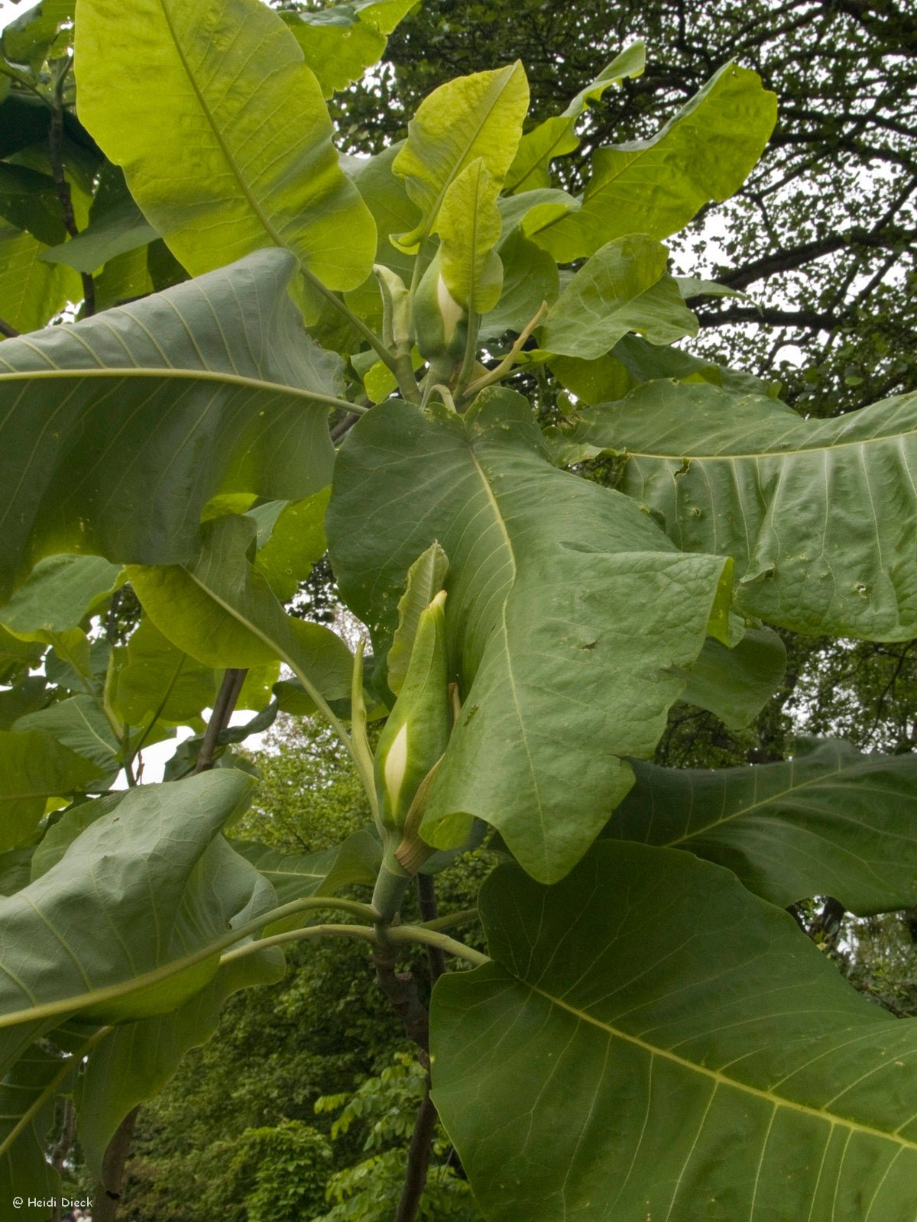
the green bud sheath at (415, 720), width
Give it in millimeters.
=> 30 mm
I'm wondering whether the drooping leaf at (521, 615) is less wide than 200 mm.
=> Yes
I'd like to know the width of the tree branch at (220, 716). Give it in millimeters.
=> 17 mm
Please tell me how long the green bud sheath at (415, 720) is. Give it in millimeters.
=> 124 mm
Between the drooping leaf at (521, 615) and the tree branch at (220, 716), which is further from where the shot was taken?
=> The tree branch
